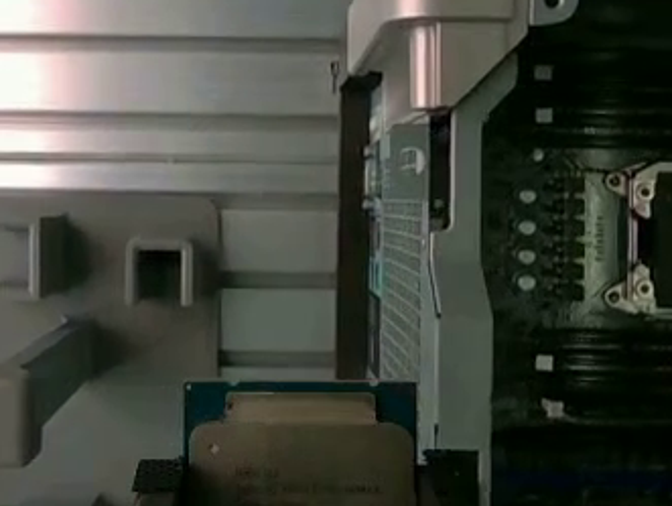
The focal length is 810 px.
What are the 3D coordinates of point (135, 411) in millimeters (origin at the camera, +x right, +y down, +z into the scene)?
(-101, 79, 403)

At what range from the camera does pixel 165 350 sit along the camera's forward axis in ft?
1.321

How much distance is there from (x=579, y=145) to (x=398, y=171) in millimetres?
129

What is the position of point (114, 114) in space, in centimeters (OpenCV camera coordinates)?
(-11.3, -7.0, 39.9)

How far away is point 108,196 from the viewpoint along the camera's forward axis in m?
0.397

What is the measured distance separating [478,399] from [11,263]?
0.252 metres

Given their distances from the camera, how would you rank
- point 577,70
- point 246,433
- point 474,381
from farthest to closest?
point 577,70, point 474,381, point 246,433

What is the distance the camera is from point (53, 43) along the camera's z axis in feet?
1.289

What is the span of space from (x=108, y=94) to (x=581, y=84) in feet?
0.766

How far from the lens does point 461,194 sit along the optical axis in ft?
0.851

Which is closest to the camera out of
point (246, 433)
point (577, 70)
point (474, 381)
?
point (246, 433)

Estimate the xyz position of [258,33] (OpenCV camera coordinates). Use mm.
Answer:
(-40, -112, 403)

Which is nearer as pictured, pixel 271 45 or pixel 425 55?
pixel 425 55

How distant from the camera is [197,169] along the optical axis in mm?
405

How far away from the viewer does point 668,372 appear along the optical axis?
1.338ft

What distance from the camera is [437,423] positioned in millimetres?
249

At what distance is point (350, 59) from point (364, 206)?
0.236 ft

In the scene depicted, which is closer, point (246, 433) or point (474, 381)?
point (246, 433)

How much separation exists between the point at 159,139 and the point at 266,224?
7.0 centimetres

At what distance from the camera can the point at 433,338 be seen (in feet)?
0.831

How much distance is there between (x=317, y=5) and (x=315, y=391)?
0.286 meters

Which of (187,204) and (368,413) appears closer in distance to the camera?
(368,413)

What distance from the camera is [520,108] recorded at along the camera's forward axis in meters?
0.390
